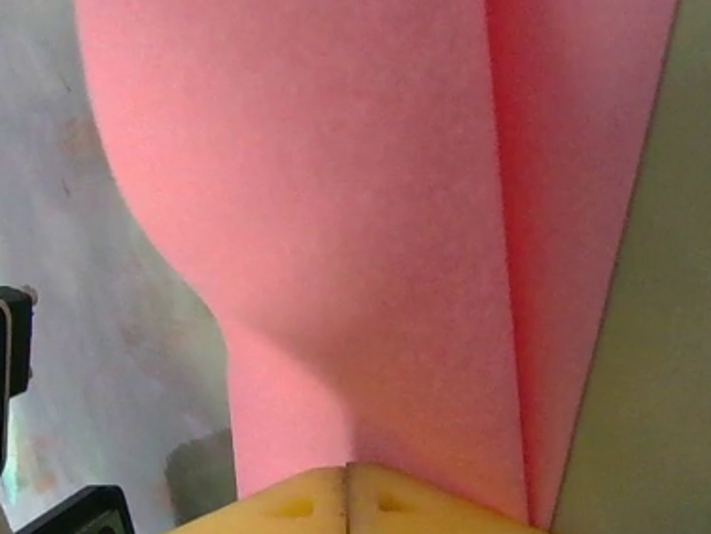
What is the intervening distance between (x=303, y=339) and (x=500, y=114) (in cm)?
3.3

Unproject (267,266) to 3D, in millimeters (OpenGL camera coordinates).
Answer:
(-9, 0, -78)

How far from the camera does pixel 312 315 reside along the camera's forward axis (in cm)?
7.9

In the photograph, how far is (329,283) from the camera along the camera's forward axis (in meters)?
0.08

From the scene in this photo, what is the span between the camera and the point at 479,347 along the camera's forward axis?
7.2cm

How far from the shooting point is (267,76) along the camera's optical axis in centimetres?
6.7

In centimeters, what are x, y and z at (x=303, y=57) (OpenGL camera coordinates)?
(-0.5, 1.9, -6.5)

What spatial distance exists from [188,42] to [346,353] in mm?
36

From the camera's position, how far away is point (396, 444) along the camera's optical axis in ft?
0.28

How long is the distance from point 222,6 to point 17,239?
20.4 centimetres

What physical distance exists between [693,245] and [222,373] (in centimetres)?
9.4

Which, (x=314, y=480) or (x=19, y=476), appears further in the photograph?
(x=19, y=476)

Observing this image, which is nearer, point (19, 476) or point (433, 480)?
point (433, 480)

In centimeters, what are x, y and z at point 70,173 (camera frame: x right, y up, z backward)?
(-6.8, 2.2, -17.3)

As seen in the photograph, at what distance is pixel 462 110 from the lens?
0.208 feet

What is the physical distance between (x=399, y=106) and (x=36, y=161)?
0.526 ft

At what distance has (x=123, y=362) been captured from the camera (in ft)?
0.59

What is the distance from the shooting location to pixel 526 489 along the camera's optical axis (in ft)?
0.25

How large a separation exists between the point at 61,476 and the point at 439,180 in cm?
27.3

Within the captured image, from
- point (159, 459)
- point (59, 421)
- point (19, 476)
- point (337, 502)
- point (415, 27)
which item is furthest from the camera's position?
point (19, 476)

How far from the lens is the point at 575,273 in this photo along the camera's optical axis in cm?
6.4

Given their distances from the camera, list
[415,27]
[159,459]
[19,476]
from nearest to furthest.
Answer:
[415,27], [159,459], [19,476]
